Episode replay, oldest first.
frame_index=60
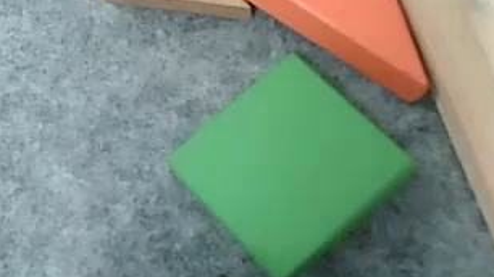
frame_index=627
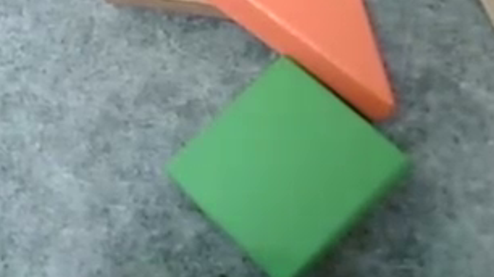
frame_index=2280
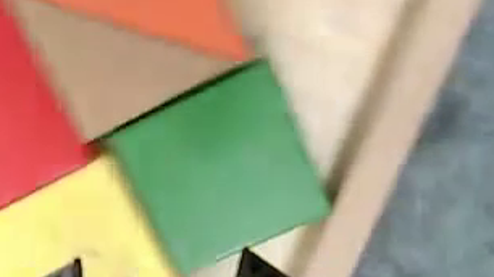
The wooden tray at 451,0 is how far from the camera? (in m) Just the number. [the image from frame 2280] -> 0.128
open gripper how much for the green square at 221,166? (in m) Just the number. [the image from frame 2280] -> 0.034
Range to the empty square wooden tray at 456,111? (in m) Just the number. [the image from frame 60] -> 0.140
